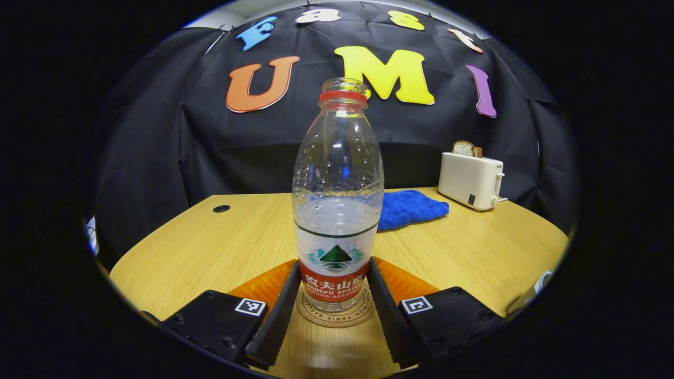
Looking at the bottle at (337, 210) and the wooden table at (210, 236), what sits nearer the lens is the bottle.
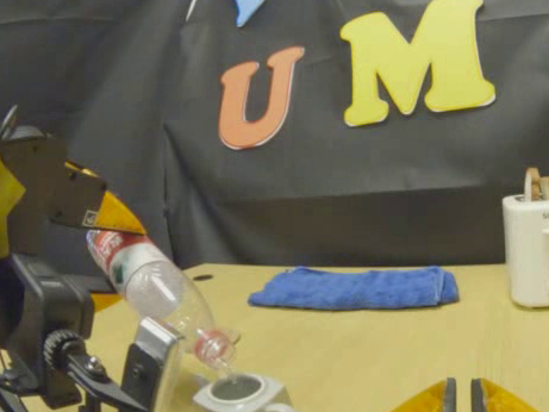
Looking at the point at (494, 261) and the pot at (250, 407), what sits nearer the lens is the pot at (250, 407).
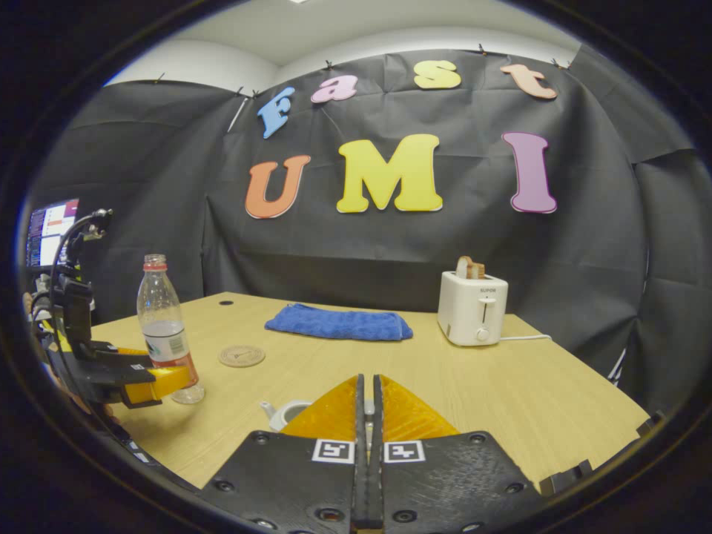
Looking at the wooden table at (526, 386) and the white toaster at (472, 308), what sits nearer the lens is the wooden table.
